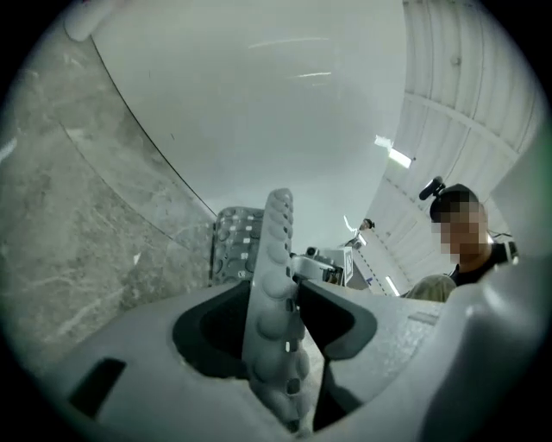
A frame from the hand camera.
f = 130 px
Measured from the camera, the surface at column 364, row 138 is twenty-six centimetres away.
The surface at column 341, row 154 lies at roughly twenty-nine centimetres from the camera.
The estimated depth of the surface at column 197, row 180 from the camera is twenty-two centimetres.
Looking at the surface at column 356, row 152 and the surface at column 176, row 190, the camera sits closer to the surface at column 176, row 190.
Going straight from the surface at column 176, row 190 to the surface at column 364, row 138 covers forty-three centimetres.
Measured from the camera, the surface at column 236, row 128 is eighteen centimetres away.
